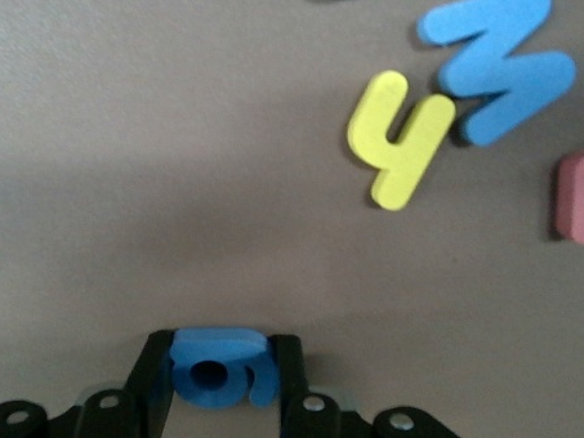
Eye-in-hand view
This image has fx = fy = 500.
1. Quick one: the surface at (324, 98) nearer the lens than the surface at (567, 409)?
A) No
B) Yes
B)
2. Quick one: the surface at (423, 275) nearer the lens than the surface at (97, 396)?
A) No
B) Yes
A)
3. Work out how far the surface at (253, 184) is from the camera's viewpoint.
A) 143 millimeters
B) 71 millimeters
A)
4. Range to the surface at (454, 250)?
A) 48 millimeters
B) 270 millimeters
C) 86 millimeters
D) 152 millimeters
D)
5. Report the depth value at the surface at (12, 396).
A) 272 millimeters
B) 468 millimeters
C) 806 millimeters
D) 158 millimeters
D)
6. How far apart, point to point, are the surface at (567, 409) and the surface at (454, 250)?
A) 15 millimeters
B) 67 millimeters
C) 32 millimeters
B)
